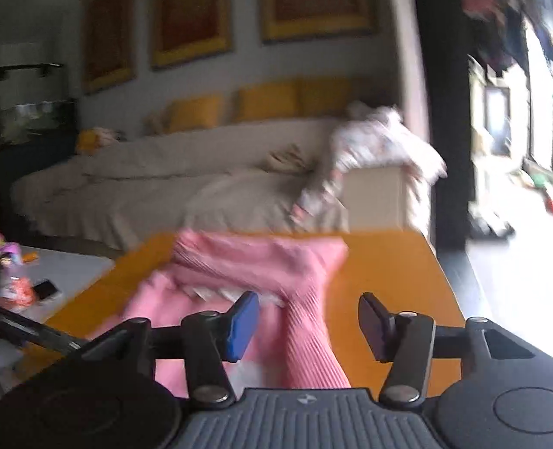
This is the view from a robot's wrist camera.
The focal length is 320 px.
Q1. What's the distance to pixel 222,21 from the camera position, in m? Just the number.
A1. 1.8

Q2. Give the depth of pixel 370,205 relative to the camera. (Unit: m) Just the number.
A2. 1.1

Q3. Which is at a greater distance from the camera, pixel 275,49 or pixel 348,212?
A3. pixel 275,49

